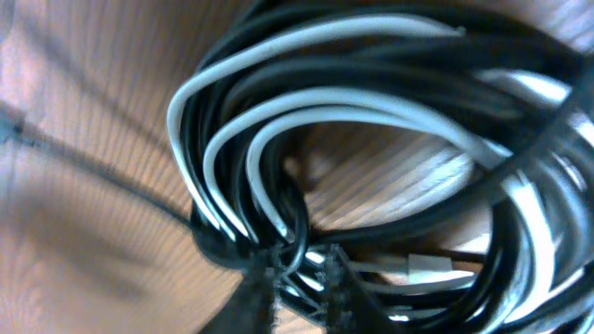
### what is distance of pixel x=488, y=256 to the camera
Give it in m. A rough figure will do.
0.09 m

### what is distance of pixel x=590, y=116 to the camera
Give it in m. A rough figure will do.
0.06 m

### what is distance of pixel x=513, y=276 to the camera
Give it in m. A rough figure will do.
0.08 m

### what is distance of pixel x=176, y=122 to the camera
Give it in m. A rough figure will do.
0.10 m

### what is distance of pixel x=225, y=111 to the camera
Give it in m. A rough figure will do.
0.09 m

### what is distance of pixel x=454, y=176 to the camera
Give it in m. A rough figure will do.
0.08 m

